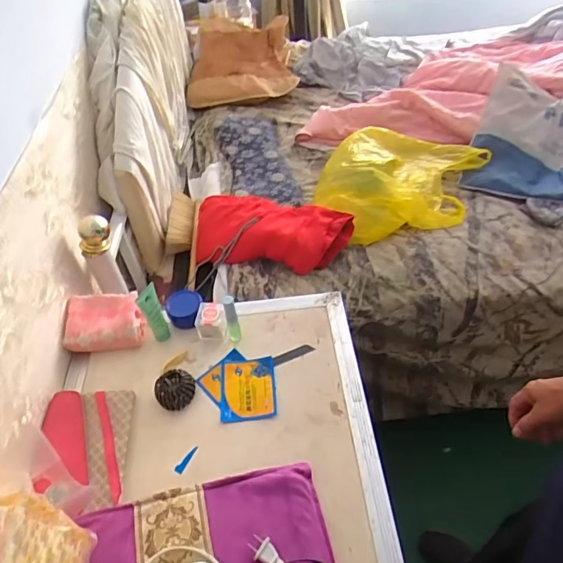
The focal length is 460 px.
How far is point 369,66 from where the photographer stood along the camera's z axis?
1828 mm

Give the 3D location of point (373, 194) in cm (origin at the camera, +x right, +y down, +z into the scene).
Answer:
(23.5, -22.3, 116.2)

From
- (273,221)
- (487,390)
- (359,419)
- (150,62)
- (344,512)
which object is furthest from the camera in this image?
(487,390)

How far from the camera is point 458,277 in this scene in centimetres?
111.2

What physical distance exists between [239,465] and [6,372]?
35.9 centimetres

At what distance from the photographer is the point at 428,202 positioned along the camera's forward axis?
1.221 metres

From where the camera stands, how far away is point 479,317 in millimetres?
1128

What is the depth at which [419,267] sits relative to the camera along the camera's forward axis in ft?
3.680

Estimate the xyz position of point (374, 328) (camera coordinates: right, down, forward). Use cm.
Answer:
(22.5, 11.3, 110.0)

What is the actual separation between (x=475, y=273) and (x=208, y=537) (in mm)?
857

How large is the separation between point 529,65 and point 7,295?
1868 mm

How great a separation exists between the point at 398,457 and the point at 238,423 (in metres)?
1.016

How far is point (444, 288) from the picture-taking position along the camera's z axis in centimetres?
109.3

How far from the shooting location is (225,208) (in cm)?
113.3

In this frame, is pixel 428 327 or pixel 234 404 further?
pixel 428 327

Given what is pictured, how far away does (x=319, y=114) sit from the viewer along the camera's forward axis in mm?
1513

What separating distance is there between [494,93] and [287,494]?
1333 millimetres

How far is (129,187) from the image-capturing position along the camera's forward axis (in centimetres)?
104.0

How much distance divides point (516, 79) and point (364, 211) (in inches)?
29.60

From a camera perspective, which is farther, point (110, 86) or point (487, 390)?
point (487, 390)

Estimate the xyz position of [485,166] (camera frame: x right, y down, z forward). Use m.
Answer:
(0.595, -0.335, 1.322)

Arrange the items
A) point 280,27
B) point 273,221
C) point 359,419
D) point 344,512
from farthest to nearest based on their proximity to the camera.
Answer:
point 280,27, point 273,221, point 359,419, point 344,512
